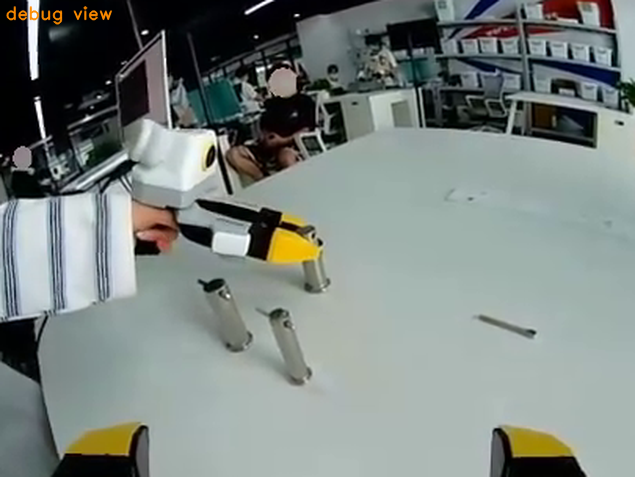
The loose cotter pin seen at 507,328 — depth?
roughly 23.2 centimetres
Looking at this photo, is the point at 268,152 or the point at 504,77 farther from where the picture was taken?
the point at 504,77
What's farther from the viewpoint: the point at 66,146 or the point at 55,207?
the point at 66,146
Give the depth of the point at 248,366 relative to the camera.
roughly 25.3 centimetres
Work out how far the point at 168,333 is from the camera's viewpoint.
roughly 31.3 centimetres
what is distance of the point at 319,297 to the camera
roughly 32.2 centimetres
